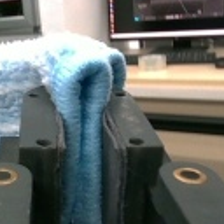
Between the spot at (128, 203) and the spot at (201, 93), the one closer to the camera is the spot at (128, 203).
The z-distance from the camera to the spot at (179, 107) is 1.33 m.
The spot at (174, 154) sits 1.43 m from the camera.
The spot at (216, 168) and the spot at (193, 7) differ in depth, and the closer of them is the spot at (216, 168).
